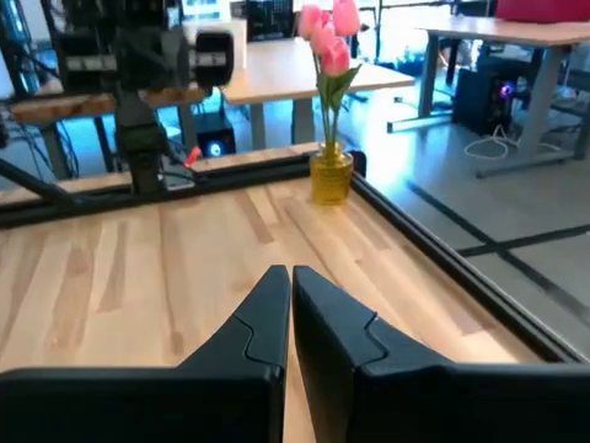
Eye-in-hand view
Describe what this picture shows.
A dark gripper points out over a wooden tabletop with pink tulips in a yellow glass vase near its far corner, and more desks and equipment stand in the room behind.
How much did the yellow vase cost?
I can't tell the vase's price from the photo.
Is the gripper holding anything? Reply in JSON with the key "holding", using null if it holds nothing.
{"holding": null}
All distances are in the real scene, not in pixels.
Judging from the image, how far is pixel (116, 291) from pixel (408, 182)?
~2444 millimeters
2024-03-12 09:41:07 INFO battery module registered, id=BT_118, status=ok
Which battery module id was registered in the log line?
The registered battery module id is BT_118.
